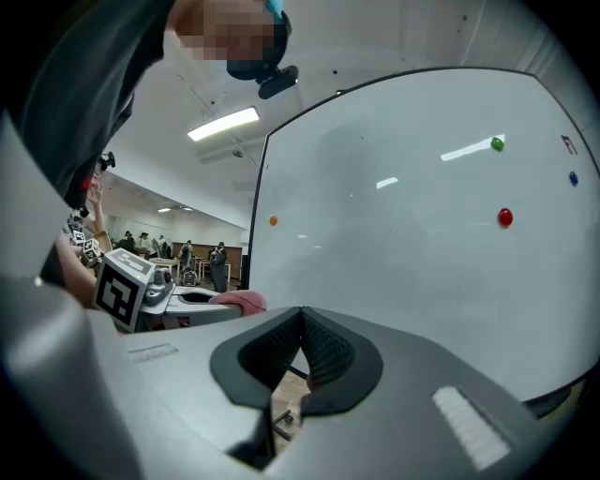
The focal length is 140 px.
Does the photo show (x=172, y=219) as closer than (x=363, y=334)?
No

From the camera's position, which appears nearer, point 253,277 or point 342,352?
point 342,352

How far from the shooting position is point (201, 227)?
4.039m

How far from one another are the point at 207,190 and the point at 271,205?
3.943 meters

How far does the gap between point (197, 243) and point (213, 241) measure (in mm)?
537

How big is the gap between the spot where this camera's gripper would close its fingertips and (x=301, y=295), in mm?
242

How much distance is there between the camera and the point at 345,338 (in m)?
0.063

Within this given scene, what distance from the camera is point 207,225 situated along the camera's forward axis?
4116 mm

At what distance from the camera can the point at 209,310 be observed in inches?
5.88

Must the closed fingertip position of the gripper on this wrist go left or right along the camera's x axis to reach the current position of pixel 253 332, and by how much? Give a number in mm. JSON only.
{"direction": "left", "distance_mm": 20}

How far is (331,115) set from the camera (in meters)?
0.374

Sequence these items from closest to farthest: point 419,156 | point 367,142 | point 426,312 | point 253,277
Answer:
point 426,312 → point 419,156 → point 367,142 → point 253,277

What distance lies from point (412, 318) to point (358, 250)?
0.158 metres

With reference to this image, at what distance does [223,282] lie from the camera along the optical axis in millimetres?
1674

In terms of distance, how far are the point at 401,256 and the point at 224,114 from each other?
2.336 m

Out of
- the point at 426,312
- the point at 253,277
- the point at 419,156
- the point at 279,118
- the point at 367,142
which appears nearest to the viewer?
the point at 426,312

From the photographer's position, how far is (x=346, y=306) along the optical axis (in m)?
0.263

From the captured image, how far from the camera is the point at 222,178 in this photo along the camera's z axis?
3.661 metres

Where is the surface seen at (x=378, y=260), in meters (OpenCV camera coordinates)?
(0.140, 0.043, 0.244)

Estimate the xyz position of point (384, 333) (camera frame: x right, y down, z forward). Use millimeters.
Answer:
(46, 55, 65)

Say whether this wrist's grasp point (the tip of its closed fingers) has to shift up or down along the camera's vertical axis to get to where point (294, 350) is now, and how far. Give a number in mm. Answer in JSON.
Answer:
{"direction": "down", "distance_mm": 35}

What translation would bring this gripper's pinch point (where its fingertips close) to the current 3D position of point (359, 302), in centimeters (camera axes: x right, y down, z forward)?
(11.6, 7.3, 14.3)

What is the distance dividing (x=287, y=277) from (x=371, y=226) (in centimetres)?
24.2

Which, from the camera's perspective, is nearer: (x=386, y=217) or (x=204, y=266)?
(x=386, y=217)

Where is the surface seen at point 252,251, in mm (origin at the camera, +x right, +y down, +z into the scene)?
(-178, 51, 481)

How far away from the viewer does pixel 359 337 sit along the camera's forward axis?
0.064 metres

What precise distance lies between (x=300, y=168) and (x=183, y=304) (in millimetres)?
428
